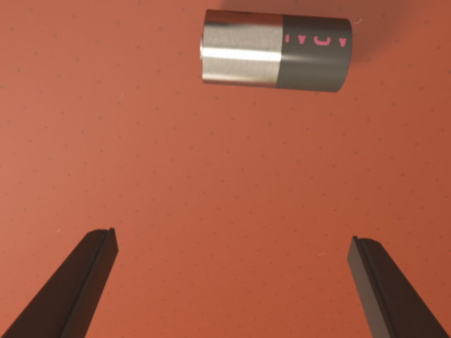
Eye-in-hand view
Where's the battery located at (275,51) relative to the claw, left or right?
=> Right
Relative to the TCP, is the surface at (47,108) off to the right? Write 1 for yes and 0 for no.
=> 0
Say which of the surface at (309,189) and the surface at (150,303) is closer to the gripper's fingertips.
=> The surface at (309,189)
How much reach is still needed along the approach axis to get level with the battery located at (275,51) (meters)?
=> 0.064 m
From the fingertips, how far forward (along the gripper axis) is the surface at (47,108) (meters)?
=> 0.089 m
